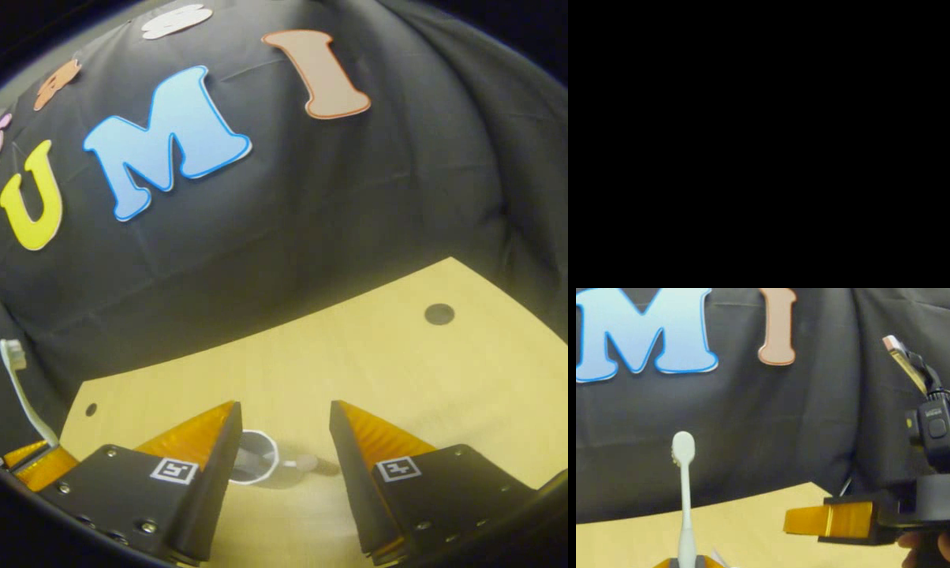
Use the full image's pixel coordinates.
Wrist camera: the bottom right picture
For the toothpaste tube at 720,556 and point 686,394, whose distance to the camera is larger?
It would be point 686,394.
Can you see whether point 666,332 or point 793,295 is farther from the camera?
Point 793,295, I'd say.
How far off is point 871,453 from the toothpaste tube at 720,556?
About 80.1 cm apart.
Guess how far point 871,453 is from the lens.
The depth is 97.5 cm.
What is the Euclidean distance between point 891,452 and point 666,332?
roughly 94.4 cm
